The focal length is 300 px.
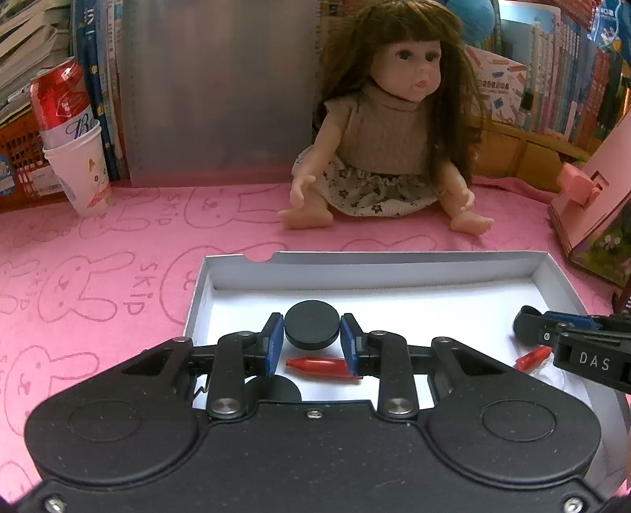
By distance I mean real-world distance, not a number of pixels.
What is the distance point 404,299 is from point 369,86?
18.7 centimetres

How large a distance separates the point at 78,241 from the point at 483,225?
0.42 meters

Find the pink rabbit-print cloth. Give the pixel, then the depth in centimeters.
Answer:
(98, 245), 23.6 centimeters

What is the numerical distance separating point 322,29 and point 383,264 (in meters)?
0.25

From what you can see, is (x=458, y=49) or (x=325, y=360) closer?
(x=325, y=360)

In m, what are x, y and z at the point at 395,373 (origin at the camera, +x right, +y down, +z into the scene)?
(0.022, 0.033, 0.076)

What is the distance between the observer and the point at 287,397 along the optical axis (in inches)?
5.53

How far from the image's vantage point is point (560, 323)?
0.15 m

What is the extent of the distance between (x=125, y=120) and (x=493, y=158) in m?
0.49

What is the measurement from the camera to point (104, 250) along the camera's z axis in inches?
9.08

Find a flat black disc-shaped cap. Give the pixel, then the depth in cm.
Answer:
(312, 325), 16.2 cm

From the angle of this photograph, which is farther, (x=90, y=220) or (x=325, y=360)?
(x=90, y=220)

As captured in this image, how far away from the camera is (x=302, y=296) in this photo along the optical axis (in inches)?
8.22

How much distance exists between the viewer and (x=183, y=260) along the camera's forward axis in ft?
0.76

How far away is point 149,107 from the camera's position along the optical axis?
27.2 centimetres

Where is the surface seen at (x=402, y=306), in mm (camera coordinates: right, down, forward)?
(64, 37, 209)

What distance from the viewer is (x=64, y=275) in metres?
0.20

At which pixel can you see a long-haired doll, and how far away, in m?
[390, 130], 0.253 m

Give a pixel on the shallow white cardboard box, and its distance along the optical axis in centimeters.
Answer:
(394,262), 20.5 centimeters

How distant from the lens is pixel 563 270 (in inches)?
9.91

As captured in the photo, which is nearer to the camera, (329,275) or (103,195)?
(329,275)
